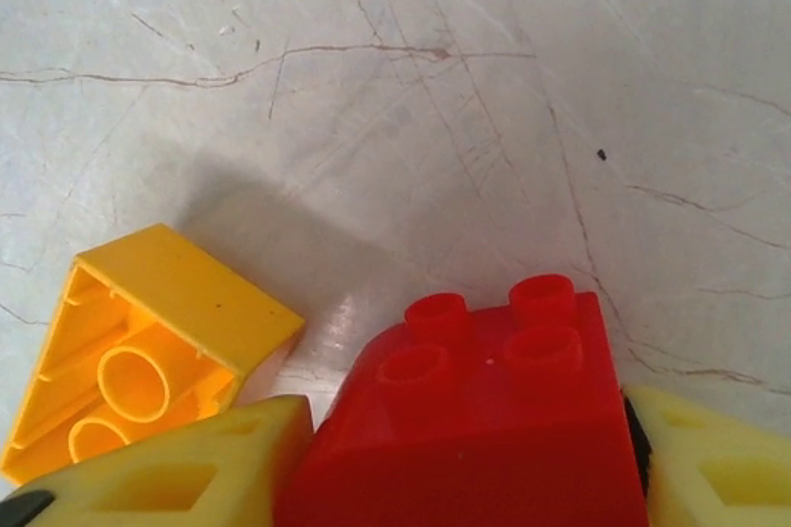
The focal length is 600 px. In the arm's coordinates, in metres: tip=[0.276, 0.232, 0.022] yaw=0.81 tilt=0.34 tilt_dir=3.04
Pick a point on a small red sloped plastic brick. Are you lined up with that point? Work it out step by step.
Small red sloped plastic brick: at (483, 404)
Going straight down, the gripper lands at: (454, 425)
Offset right in the picture ≈ 0.008 m
Offset up in the picture ≈ 0.015 m
Picture right, in the arm's axes = (cos(yaw), sin(yaw)) = (cos(0.81), sin(0.81)) = (0.689, 0.724)
Picture up, in the arm's axes = (-sin(yaw), cos(yaw)) = (-0.724, 0.689)
Move = offset right × picture right + offset up × picture up = 0.008 × (0.689, 0.724) + 0.015 × (-0.724, 0.689) = (-0.005, 0.016) m
New position = tip + move = (0.276, 0.232) + (-0.005, 0.016) = (0.271, 0.248) m
Length of the move = √((-0.005)² + 0.016²) = 0.017 m
Lined up (within 0.02 m)? 0.017 < 0.02, so yes
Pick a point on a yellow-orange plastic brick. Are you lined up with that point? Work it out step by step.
Yellow-orange plastic brick: at (139, 352)
Going straight down, the gripper lands at: (454, 425)
Offset right in the picture ≈ -0.046 m
Offset up in the picture ≈ 0.012 m
Picture right, in the arm's axes = (cos(yaw), sin(yaw)) = (cos(0.81), sin(0.81)) = (0.689, 0.724)
Picture up, in the arm's axes = (-sin(yaw), cos(yaw)) = (-0.724, 0.689)
Move = offset right × picture right + offset up × picture up = -0.046 × (0.689, 0.724) + 0.012 × (-0.724, 0.689) = (-0.040, -0.025) m
New position = tip + move = (0.276, 0.232) + (-0.040, -0.025) = (0.236, 0.207) m
Length of the move = √((-0.040)² + (-0.025)²) = 0.047 m
Lined up (within 0.02 m)? 0.047 ≥ 0.02, so no
